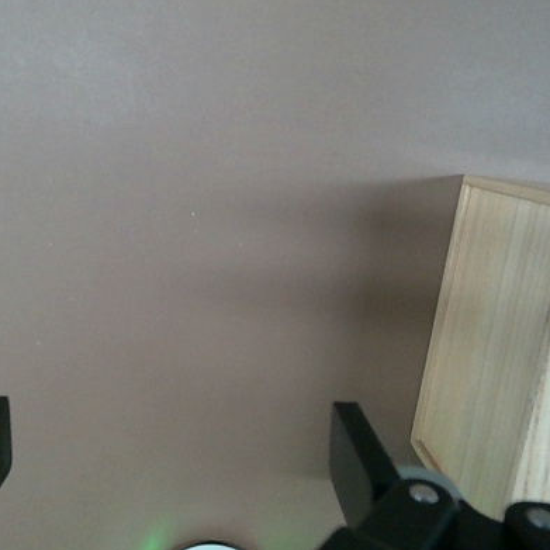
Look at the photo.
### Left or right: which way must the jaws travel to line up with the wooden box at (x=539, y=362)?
Right.

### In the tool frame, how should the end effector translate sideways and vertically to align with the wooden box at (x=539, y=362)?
Right: 29.5cm and down: 7.9cm.

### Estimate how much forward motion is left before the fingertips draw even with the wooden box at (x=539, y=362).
Roughly 29.3cm.

